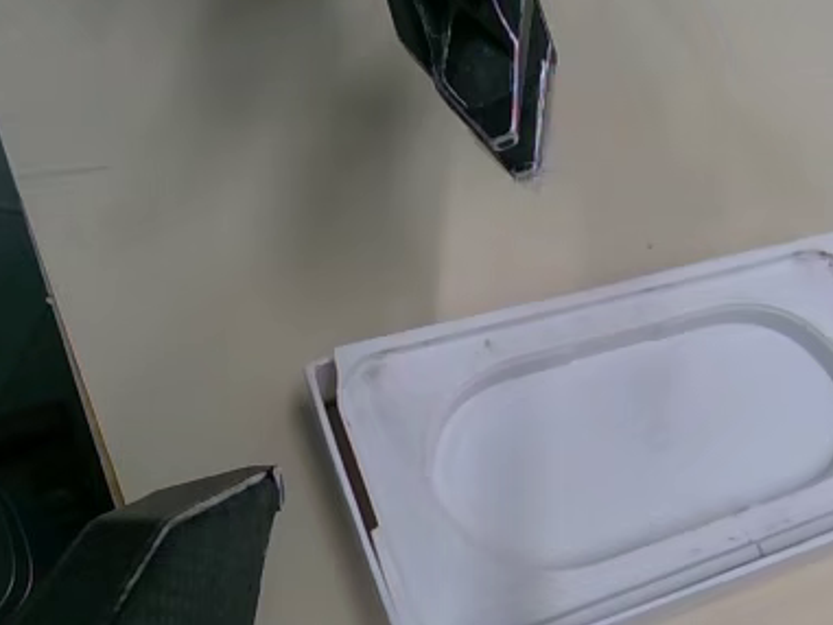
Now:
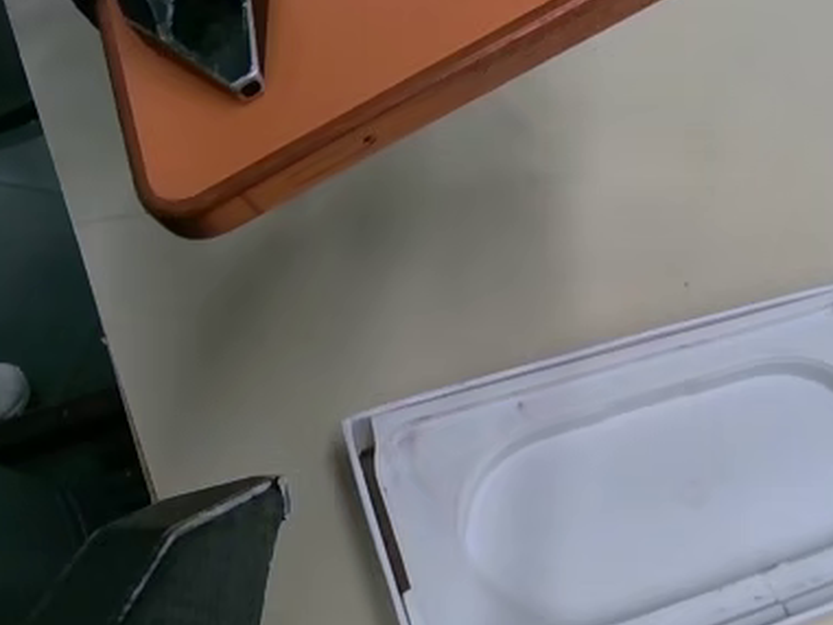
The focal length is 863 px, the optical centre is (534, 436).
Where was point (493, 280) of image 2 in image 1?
[455, 235]
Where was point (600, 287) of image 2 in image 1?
[563, 242]
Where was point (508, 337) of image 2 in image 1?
[472, 289]
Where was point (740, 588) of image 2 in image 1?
[715, 526]
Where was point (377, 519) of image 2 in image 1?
[342, 463]
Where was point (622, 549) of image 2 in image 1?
[595, 490]
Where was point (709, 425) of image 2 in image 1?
[677, 371]
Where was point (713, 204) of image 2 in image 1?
[673, 167]
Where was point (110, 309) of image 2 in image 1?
[56, 258]
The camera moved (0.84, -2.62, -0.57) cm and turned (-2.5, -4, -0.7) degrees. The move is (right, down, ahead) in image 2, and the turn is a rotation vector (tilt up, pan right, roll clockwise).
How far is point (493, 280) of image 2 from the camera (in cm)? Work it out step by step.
Same point in image 1: (455, 235)
Lens distortion: small
Corrected for the turn = (455, 235) rotated by (2.5, 4, 0.7) degrees = (518, 195)
Parallax in y = 195 - 280 = -85 px
Pixels from centre = 195 - 436 = -241 px
Depth = (focal length * move down - pixels from centre * move ahead) / parallax = (863 * (-2.62) - (-241) * (-0.57)) / (-85) = (-2261.06 - 137.37) / (-85) = -2398.43 / (-85) = 28.2 cm
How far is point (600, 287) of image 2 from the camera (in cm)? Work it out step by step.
Same point in image 1: (563, 242)
Lens distortion: small
Corrected for the turn = (563, 242) rotated by (2.5, 4, 0.7) degrees = (627, 202)
Parallax in y = 202 - 287 = -85 px
Pixels from centre = 202 - 436 = -234 px
Depth = (focal length * move down - pixels from centre * move ahead) / parallax = (863 * (-2.62) - (-234) * (-0.57)) / (-85) = (-2261.06 - 133.38) / (-85) = -2394.44 / (-85) = 28.2 cm
